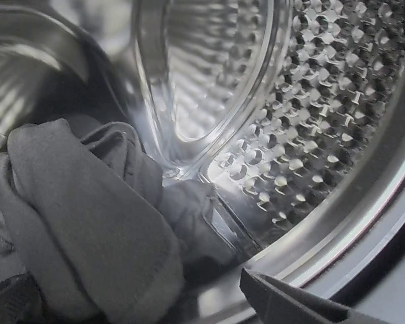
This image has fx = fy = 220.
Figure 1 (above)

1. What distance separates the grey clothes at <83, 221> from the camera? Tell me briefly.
Maybe 3.0 inches.
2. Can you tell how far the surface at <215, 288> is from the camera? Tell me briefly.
It's roughly 4.5 inches from the lens.
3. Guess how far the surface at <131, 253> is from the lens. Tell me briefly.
It's 3.4 inches away.
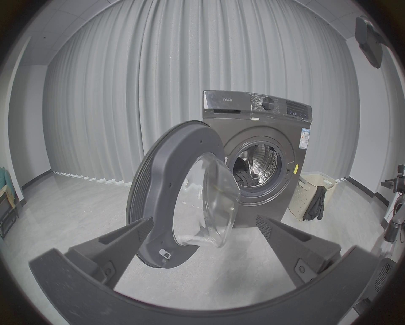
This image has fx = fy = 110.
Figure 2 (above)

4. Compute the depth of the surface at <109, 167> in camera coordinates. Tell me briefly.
It's 46.8 inches away.
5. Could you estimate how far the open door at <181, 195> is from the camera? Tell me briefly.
Looks like 8.7 inches.
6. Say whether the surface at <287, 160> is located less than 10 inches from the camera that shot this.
no
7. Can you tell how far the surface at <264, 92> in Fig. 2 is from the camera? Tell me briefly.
The camera is 32.2 inches from the surface at <264, 92> in Fig. 2.
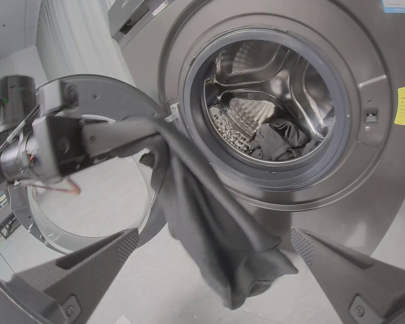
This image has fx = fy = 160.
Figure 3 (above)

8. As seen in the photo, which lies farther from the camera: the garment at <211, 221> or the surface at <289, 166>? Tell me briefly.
It's the surface at <289, 166>.
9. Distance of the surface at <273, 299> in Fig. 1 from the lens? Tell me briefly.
I'd estimate 3.1 inches.
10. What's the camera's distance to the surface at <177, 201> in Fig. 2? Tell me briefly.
It's 8.4 inches away.
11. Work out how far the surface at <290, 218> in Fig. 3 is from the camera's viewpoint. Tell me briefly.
Somewhere near 14.6 inches.
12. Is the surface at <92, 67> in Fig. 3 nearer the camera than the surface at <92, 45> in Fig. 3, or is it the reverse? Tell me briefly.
The surface at <92, 45> in Fig. 3 is closest.
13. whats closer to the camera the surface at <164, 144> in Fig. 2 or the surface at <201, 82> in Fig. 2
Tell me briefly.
It's the surface at <164, 144> in Fig. 2.
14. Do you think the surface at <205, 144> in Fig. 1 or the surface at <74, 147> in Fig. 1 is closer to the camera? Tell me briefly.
The surface at <74, 147> in Fig. 1 is closest.
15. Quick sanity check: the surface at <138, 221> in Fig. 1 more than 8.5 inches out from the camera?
no
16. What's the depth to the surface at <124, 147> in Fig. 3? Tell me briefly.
It's about 5.5 inches away.
